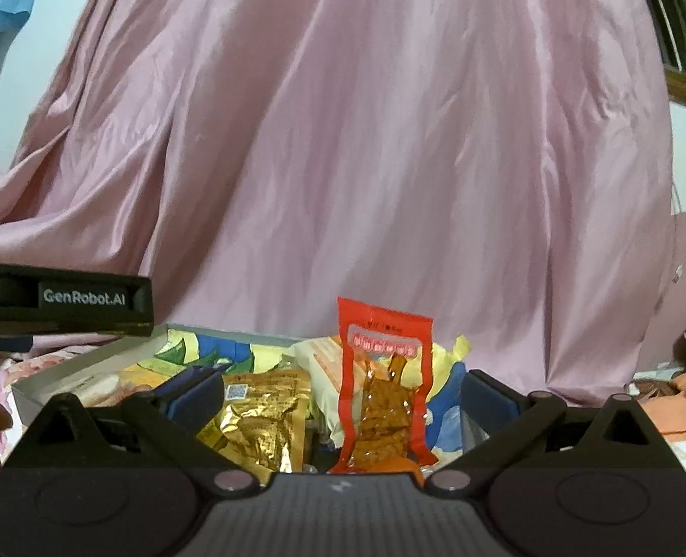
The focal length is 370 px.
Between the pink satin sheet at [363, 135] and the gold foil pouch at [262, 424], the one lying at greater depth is the pink satin sheet.
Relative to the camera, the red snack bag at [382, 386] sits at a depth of 24.8 cm.
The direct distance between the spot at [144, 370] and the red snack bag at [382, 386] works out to 27.0 cm.
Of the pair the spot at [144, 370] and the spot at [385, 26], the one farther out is the spot at [385, 26].
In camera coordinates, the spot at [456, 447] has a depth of 22.9 cm.
